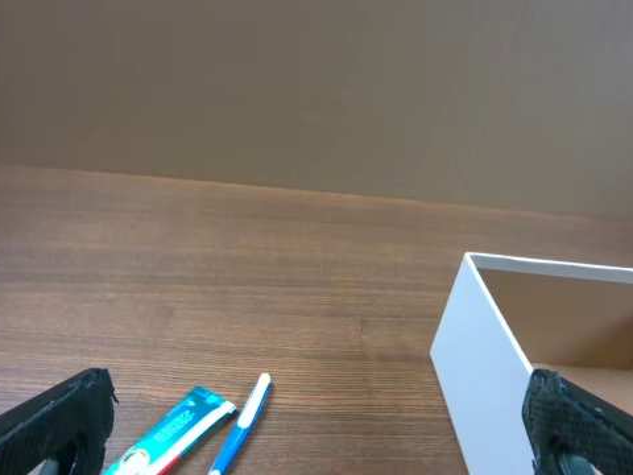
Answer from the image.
the spot at column 480, row 147 compared to the spot at column 281, row 286, nearer - the spot at column 281, row 286
the spot at column 501, row 306 distance from lens - 0.326 m
camera-to-spot at column 310, row 253 distance - 0.471 m
estimated depth of the spot at column 83, row 455 - 0.085 m
estimated depth of the spot at column 48, row 294 - 0.365 m
